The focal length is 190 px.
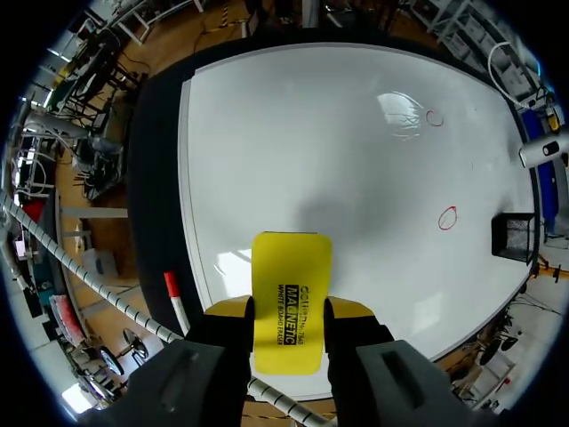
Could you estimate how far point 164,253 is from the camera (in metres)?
0.222

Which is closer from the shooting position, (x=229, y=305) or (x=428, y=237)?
(x=229, y=305)

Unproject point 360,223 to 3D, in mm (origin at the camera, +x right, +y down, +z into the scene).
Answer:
(81, 7, 203)

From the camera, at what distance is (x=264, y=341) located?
9.6cm

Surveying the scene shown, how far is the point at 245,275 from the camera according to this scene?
0.211 meters

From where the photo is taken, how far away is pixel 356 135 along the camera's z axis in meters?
0.203

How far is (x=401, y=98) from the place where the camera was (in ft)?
0.649

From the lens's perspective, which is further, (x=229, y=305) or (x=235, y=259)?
(x=235, y=259)

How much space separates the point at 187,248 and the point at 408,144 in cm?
32.5

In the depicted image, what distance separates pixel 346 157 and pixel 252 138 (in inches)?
4.47

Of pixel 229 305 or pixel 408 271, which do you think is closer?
pixel 229 305

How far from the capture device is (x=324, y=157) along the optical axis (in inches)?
8.09

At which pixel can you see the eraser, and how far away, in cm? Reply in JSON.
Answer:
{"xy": [291, 298], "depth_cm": 9.8}

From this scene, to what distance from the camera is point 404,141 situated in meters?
0.199

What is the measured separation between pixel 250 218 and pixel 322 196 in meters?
0.085

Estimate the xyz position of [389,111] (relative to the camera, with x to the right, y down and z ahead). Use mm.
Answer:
(138, -145, 200)

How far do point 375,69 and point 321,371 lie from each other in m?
0.465

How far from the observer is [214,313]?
78 millimetres
